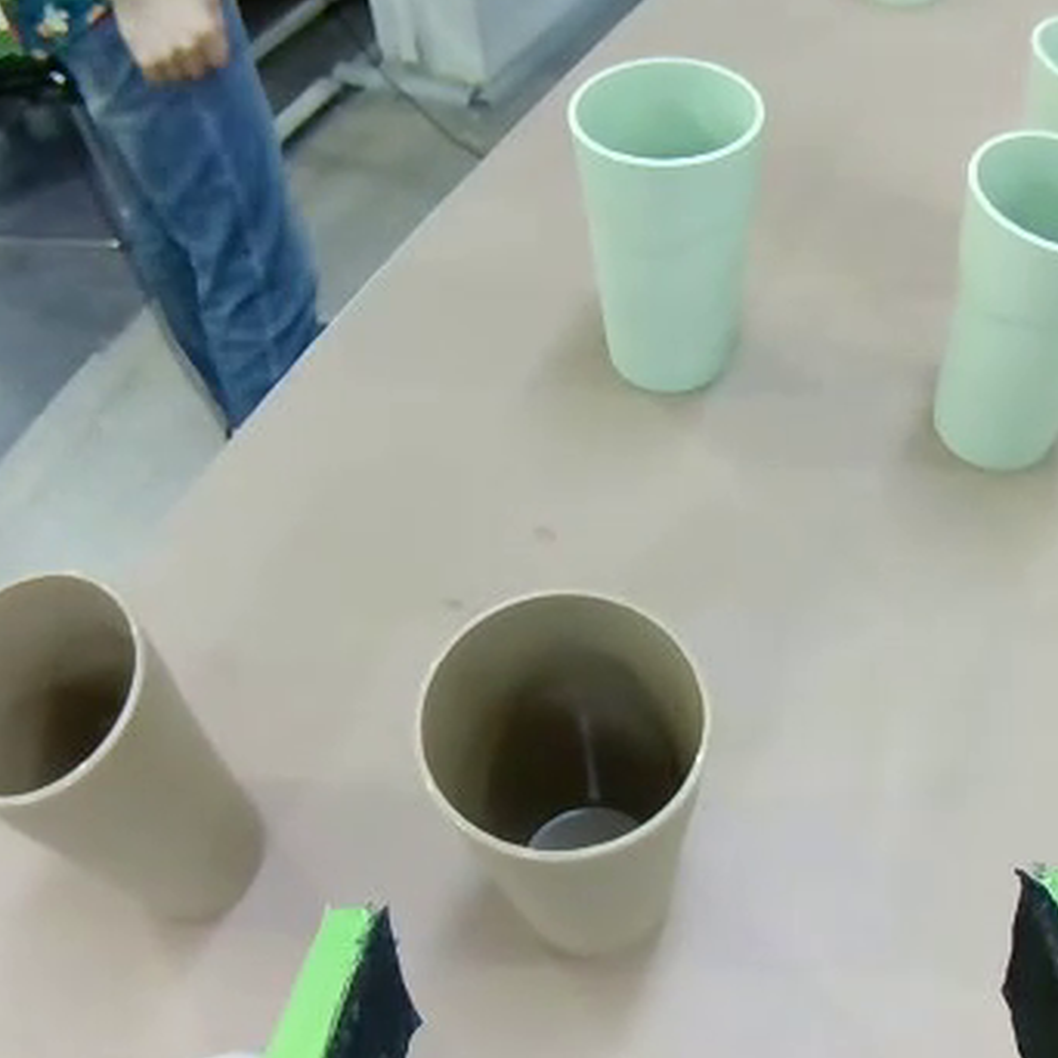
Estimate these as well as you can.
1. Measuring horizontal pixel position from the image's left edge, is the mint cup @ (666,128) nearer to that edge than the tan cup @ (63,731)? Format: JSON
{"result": "no"}
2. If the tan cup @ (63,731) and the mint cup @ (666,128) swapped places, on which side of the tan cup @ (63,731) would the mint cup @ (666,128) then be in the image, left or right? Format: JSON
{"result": "left"}
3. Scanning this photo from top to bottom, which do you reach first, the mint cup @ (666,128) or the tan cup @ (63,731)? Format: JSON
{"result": "the mint cup"}
